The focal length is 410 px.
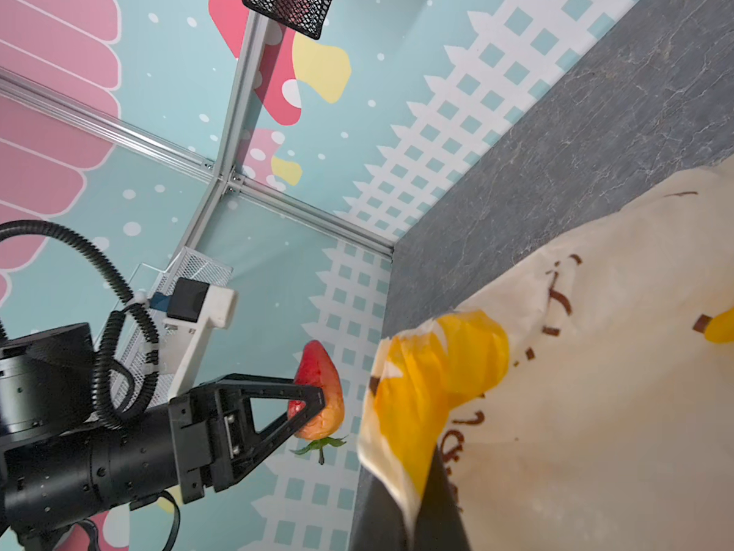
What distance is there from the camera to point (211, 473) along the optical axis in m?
0.316

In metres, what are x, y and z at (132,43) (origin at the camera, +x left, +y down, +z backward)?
(0.391, -0.370, -0.706)

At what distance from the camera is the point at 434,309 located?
69.2 cm

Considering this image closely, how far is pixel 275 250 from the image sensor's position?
93.9 centimetres

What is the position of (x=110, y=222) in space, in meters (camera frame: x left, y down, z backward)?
(0.468, -0.098, -0.816)

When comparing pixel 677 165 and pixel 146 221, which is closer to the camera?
pixel 677 165

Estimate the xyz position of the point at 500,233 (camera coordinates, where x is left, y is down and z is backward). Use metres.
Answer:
(-0.194, -0.059, -0.572)

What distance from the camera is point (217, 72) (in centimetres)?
72.0

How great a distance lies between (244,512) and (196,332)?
53.1 cm

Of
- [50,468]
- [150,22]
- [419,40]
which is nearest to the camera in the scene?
[50,468]

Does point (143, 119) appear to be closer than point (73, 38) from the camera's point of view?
No

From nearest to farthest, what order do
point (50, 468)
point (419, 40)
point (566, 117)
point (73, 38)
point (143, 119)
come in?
point (50, 468) → point (566, 117) → point (419, 40) → point (73, 38) → point (143, 119)

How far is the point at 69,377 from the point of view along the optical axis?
0.318 m

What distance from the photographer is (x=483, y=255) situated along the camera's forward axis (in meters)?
0.598

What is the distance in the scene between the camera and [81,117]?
0.834m

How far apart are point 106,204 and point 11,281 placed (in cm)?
17.9

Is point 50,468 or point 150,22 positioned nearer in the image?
point 50,468

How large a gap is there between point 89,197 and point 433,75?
664mm

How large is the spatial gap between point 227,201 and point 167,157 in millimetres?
139

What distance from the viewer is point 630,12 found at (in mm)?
444

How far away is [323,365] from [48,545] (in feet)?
0.677

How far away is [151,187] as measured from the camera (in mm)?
867

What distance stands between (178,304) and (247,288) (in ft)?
1.799
